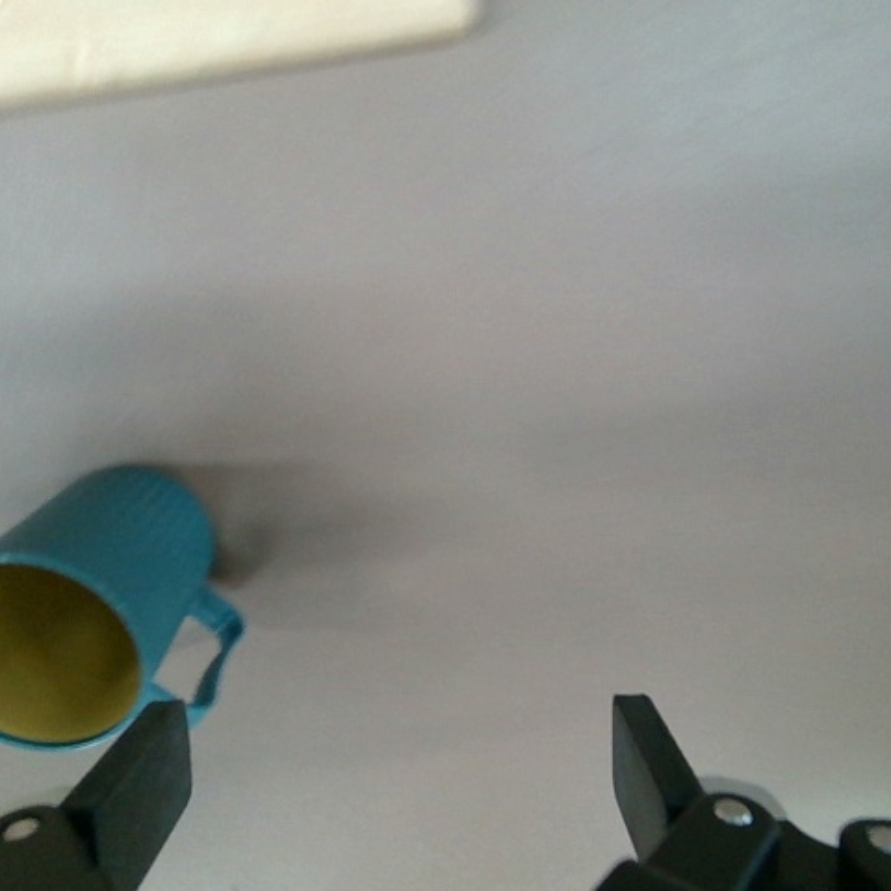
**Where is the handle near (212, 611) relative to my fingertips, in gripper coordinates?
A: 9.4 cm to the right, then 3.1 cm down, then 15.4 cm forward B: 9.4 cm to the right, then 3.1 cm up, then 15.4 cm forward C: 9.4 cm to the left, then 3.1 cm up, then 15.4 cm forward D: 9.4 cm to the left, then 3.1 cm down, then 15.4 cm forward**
D

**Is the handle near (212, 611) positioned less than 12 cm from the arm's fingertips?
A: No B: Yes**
A

